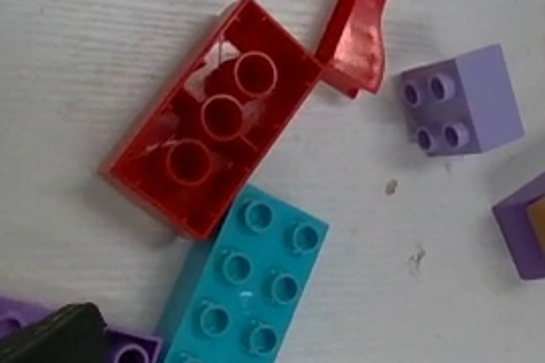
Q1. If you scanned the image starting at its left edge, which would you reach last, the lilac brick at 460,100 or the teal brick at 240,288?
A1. the lilac brick

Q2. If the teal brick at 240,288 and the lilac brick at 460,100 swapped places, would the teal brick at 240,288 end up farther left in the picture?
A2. no

